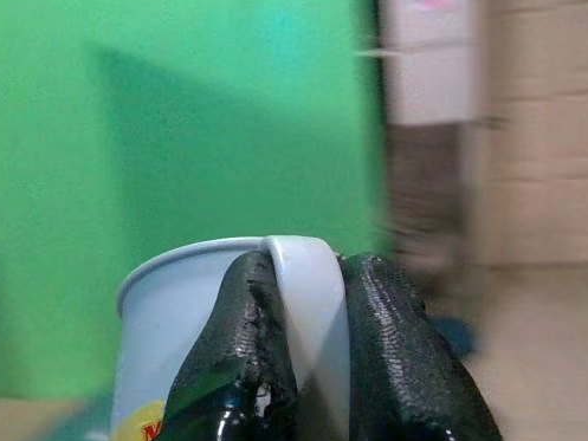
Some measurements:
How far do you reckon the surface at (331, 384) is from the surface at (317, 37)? 0.34 m.
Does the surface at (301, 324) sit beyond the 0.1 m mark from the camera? Nope.
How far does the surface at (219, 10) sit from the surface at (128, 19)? 0.08 m.
